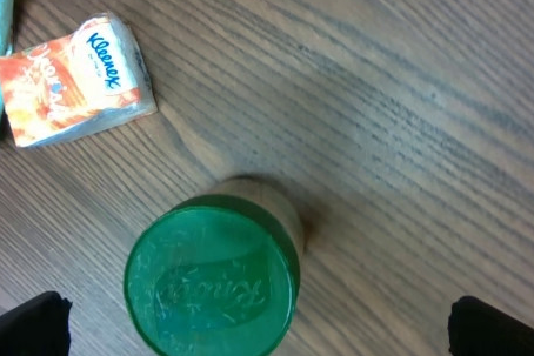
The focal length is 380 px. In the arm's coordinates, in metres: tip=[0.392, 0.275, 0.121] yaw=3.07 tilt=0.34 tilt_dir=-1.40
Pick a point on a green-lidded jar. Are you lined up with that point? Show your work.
Green-lidded jar: pixel (213, 268)
Where the gripper would land: (277, 264)
Gap right in the picture ≈ -0.023 m
Gap up in the picture ≈ -0.003 m
Picture right, in the arm's axes = (cos(yaw), sin(yaw)) = (cos(3.07), sin(3.07)) = (-0.997, 0.072)
Picture up, in the arm's axes = (-sin(yaw), cos(yaw)) = (-0.072, -0.997)
Move = gap right × picture right + gap up × picture up = -0.023 × (-0.997, 0.072) + (-0.003) × (-0.072, -0.997) = (0.023, 0.001) m
New position = tip + move = (0.392, 0.275) + (0.023, 0.001) = (0.415, 0.276) m
Length of the move = √(0.023² + 0.001²) = 0.023 m
Lined up (within 0.02 m)? 0.023 ≥ 0.02, so no
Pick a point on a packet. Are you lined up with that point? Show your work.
Packet: pixel (74, 81)
Where the gripper would land: (277, 264)
Gap right in the picture ≈ -0.108 m
Gap up in the picture ≈ 0.071 m
Picture right, in the arm's axes = (cos(yaw), sin(yaw)) = (cos(3.07), sin(3.07)) = (-0.997, 0.072)
Picture up, in the arm's axes = (-sin(yaw), cos(yaw)) = (-0.072, -0.997)
Move = gap right × picture right + gap up × picture up = -0.108 × (-0.997, 0.072) + 0.071 × (-0.072, -0.997) = (0.103, -0.079) m
New position = tip + move = (0.392, 0.275) + (0.103, -0.079) = (0.495, 0.196) m
Length of the move = √(0.103² + (-0.079)²) = 0.130 m
Lined up (within 0.02 m)? 0.130 ≥ 0.02, so no
